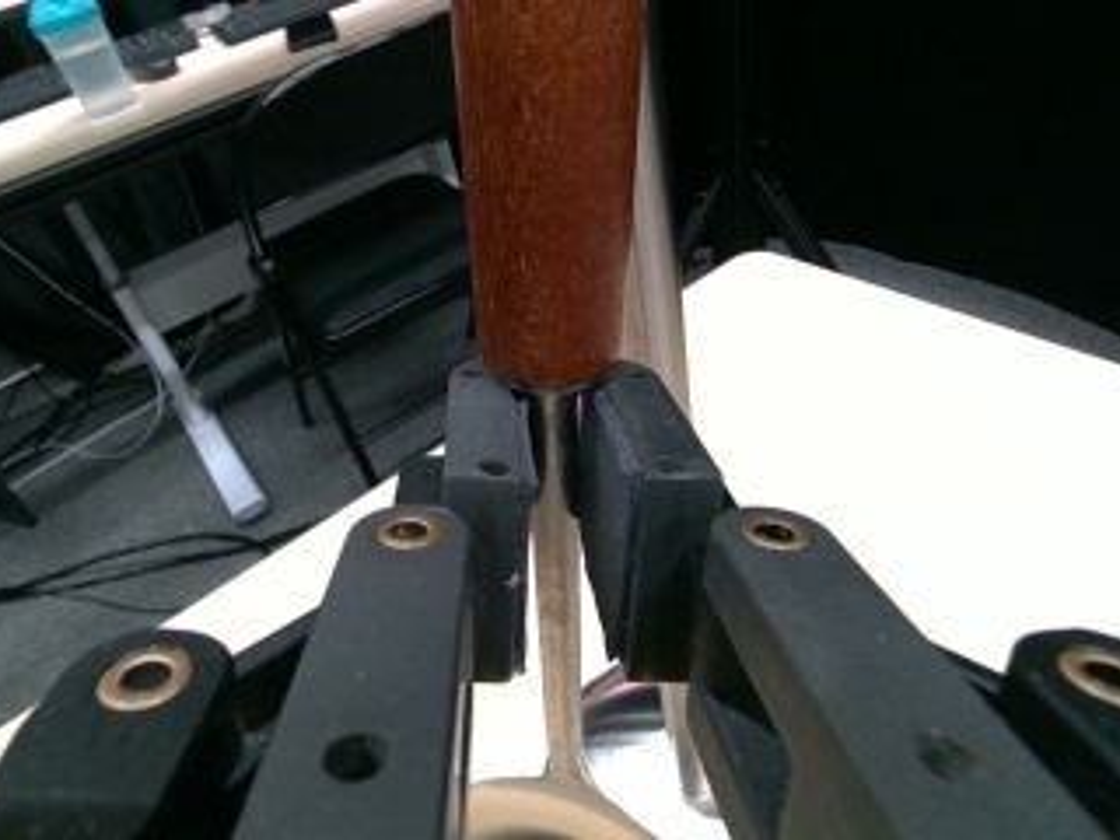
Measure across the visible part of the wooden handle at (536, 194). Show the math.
Physical size: about 1.9 cm
Edge pixels: (467, 194), (631, 194)
Apparent size = 631 - 467 = 164 px
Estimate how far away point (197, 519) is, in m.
1.44
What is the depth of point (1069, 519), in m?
0.37
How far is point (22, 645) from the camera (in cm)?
129.5
